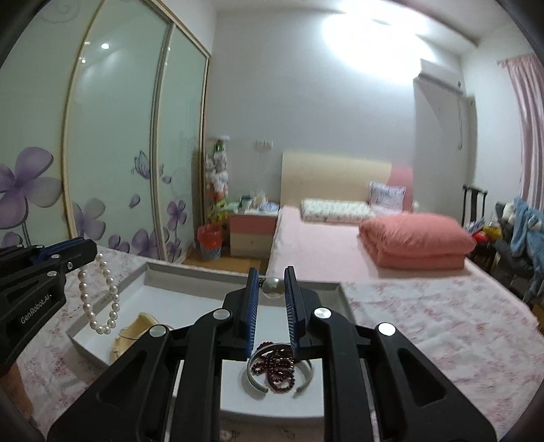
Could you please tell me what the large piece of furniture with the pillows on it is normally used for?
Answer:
Sleeping or resting.
Let me know the depth of the point at [172, 270]. [mm]
Answer:
316 mm.
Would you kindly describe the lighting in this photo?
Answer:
The room is brightly lit, with a strong glare near the top of the back wall.
Who's farther from the camera here, the point at [273, 287] or the white tray at [160, 269]?
Answer:
The white tray.
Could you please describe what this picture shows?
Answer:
It shows black gripper fingers over a white divided tray holding a dark red beaded bracelet and other small items, with a pale beaded strand hanging at the left and a bedroom with a pink-covered bed behind.
